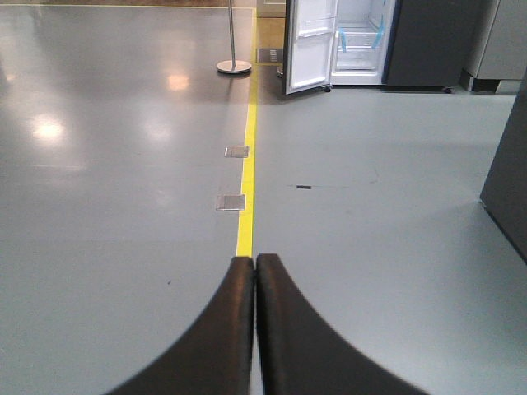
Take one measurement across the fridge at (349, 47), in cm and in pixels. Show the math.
Actual size ≈ 117.5 cm
Opposite edges: (284, 47), (468, 47)
Size in the image = 468 − 284 = 184 px
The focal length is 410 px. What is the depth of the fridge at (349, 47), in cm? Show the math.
Distance = focal length × actual size ÷ size in the image = 410 × 117.5 ÷ 184 = 261.8 cm
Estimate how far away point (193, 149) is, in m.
2.051
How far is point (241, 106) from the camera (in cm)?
252.5
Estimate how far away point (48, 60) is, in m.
3.360
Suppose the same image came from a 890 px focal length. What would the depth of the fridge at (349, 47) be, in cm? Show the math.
Distance = focal length × actual size ÷ size in the image = 890 × 117.5 ÷ 184 = 568.3 cm
